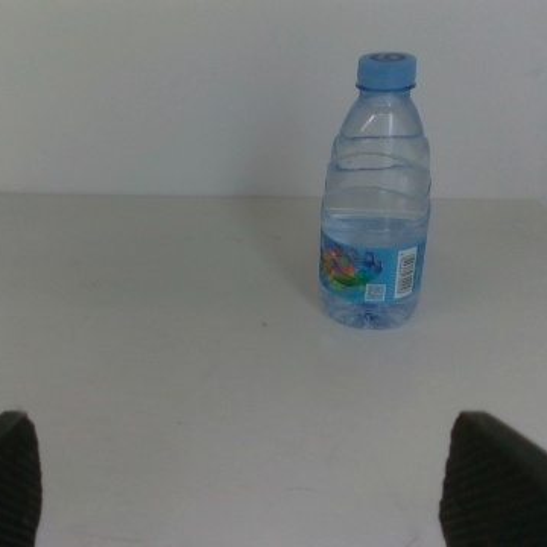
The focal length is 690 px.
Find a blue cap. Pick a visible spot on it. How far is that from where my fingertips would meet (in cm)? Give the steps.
Where the fingertips would meet: at (246, 455), depth ≈ 11.9 cm
Blue cap: at (388, 67), depth ≈ 37.4 cm
Forward = object depth − fingertip depth = 37.4 − 11.9 = 25.5 cm
Right of the fingertips ≈ 9.1 cm
Down from the fingertips ≈ -14.2 cm
Straight-line distance = √(forward² + right² + down²) = √(25.5² + 9.1² + (-14.2)²) = 30.6 cm
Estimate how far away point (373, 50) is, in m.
0.579
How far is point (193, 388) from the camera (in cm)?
40.1
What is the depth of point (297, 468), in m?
0.341
